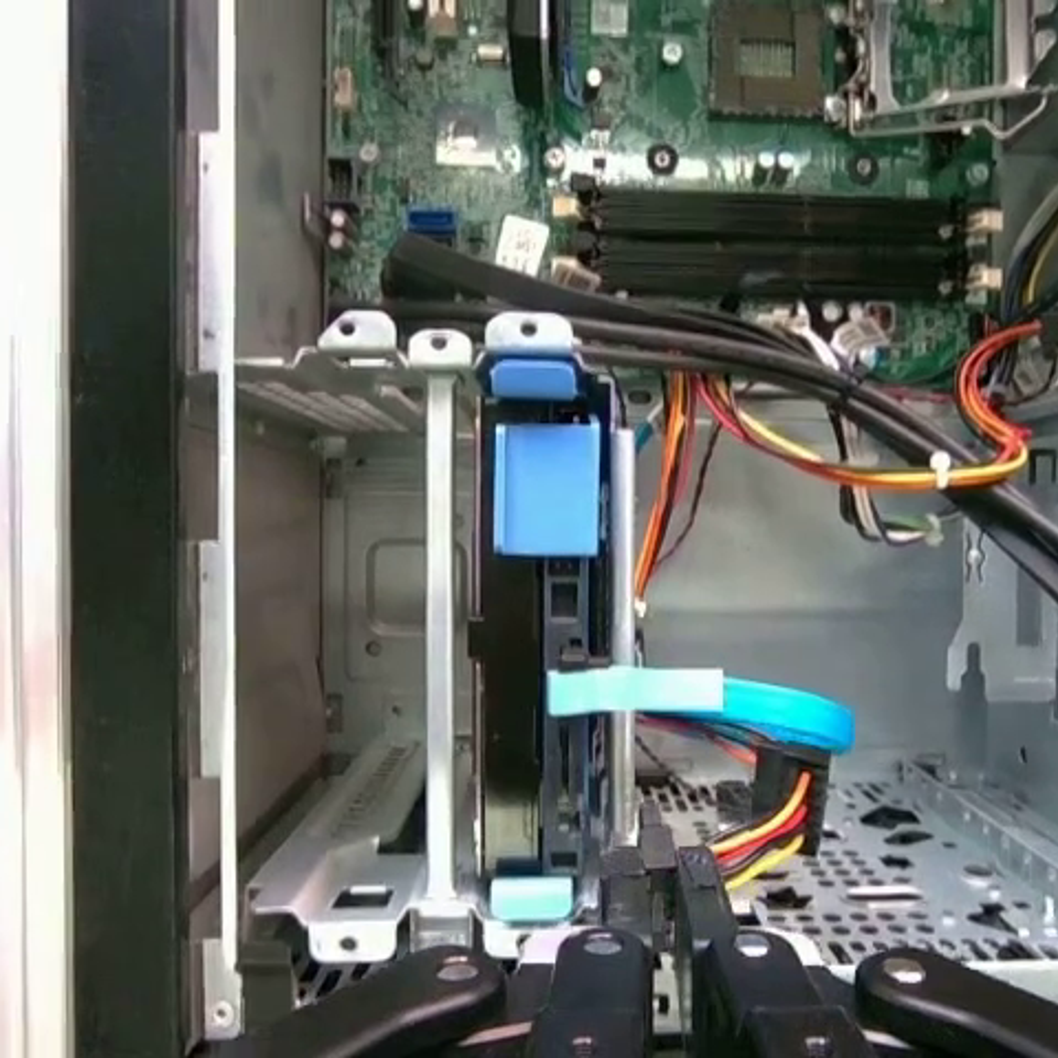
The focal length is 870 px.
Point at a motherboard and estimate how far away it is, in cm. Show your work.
Pixel: (644, 148)
Edges: (328, 177), (993, 192)
Span in the image = √((993 - 328)² + (192 - 177)²) = 665 px
Actual span ≈ 24.3 cm
Distance = focal length · actual span / span in the image = 870 · 24.3 / 665 = 31.8 cm
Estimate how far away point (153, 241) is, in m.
0.155
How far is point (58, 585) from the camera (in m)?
0.326
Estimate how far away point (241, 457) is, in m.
0.233
